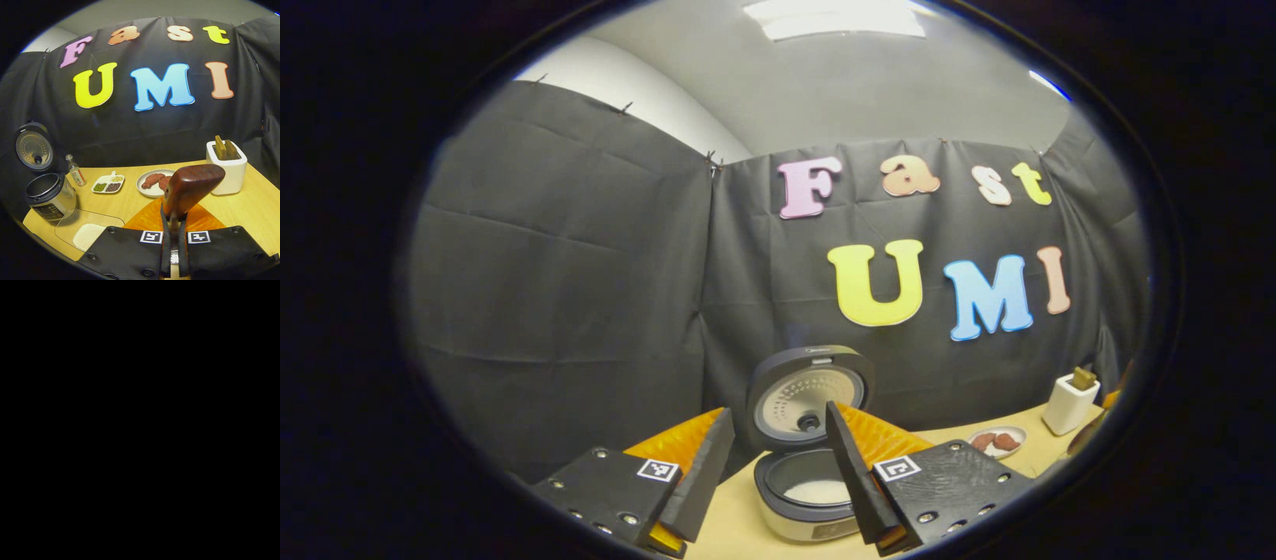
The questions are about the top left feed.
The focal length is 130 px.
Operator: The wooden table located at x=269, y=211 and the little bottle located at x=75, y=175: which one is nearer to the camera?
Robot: wooden table
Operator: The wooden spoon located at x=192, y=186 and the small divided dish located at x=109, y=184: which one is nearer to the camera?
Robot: wooden spoon
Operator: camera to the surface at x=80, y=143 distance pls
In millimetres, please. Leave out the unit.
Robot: 896
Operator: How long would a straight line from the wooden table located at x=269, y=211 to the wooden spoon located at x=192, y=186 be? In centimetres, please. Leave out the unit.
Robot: 41.3
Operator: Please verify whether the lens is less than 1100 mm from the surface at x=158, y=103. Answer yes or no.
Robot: Yes.
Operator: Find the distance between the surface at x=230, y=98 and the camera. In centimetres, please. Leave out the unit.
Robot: 65.6
